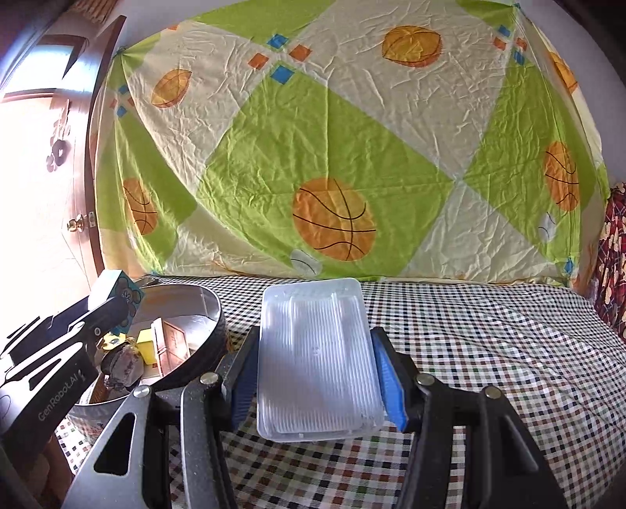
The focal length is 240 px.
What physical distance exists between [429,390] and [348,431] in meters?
0.038

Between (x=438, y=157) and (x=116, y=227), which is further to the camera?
(x=116, y=227)

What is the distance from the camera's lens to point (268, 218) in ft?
1.500

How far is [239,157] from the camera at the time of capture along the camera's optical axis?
424 mm

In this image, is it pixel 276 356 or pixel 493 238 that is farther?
pixel 493 238

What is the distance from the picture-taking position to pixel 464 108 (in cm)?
31.3

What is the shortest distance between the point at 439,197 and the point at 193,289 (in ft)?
1.455

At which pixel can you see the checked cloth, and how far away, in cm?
(488, 352), 22.9 cm

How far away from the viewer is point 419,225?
0.409m

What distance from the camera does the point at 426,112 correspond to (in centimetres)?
33.5

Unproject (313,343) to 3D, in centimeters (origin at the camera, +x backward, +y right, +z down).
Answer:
(-10.8, -0.1, 3.4)

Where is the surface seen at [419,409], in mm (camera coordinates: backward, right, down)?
(-63, 34, 45)

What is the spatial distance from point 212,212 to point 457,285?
543mm

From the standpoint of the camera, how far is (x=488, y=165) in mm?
339

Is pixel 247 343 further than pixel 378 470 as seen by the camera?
No

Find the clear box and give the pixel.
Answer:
(317, 360)

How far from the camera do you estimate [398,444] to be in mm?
148

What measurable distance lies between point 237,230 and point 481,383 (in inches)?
19.70

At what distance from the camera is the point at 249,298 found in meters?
0.435
